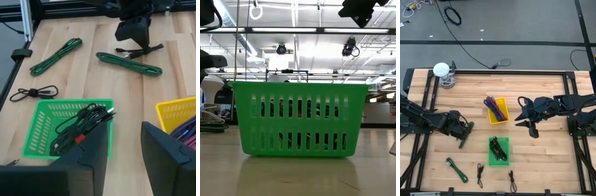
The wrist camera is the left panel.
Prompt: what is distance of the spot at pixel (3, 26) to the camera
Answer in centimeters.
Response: approximately 219.2 cm

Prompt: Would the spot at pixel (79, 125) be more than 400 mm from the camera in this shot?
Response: nope

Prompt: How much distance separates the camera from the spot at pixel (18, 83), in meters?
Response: approximately 0.469 m

